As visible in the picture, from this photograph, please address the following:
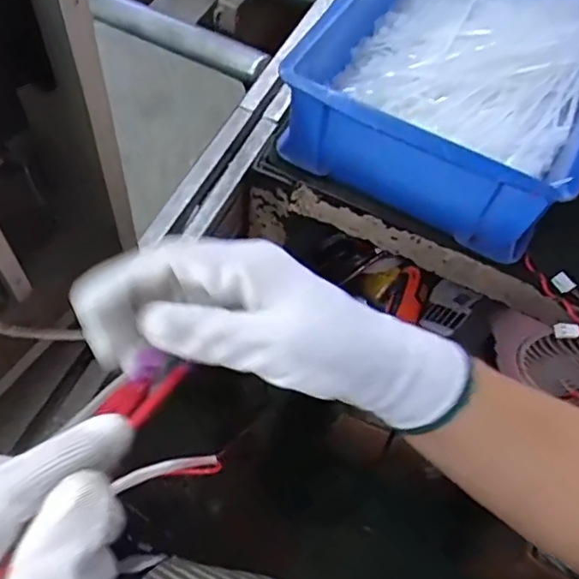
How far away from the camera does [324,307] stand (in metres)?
0.26

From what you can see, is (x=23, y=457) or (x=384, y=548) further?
(x=384, y=548)

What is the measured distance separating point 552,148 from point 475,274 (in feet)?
0.34

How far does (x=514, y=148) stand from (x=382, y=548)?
2.750ft

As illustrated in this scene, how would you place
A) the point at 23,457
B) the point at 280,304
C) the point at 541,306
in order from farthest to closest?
the point at 541,306 → the point at 280,304 → the point at 23,457

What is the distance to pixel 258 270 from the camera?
0.26m

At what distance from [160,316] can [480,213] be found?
0.25m

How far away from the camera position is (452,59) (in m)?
0.47

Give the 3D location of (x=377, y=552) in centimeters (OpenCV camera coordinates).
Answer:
(15.7, 47.4, 105.6)

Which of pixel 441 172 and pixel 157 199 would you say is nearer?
pixel 441 172

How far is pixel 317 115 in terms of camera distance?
0.41 m

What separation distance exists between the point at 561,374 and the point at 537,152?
1.178 feet

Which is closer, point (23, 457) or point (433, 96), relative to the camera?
point (23, 457)

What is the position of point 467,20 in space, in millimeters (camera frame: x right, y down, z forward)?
(146, -223, 503)

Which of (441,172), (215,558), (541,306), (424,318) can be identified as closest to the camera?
(441,172)

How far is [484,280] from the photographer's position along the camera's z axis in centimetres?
46.0

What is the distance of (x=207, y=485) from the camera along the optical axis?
106.3 centimetres

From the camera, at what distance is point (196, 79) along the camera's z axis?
52.1 centimetres

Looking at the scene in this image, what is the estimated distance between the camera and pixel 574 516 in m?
0.33

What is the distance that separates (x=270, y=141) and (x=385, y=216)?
4.57 inches

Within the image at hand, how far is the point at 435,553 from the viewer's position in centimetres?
102.3

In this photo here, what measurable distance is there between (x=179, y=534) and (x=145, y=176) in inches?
30.43

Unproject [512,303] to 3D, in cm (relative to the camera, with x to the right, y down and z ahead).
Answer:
(17.0, 1.1, 46.2)
